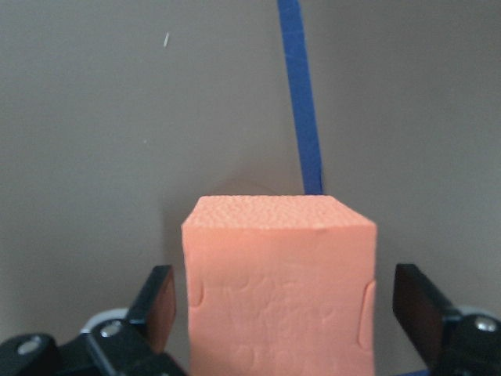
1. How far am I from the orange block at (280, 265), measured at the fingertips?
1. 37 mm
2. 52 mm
2
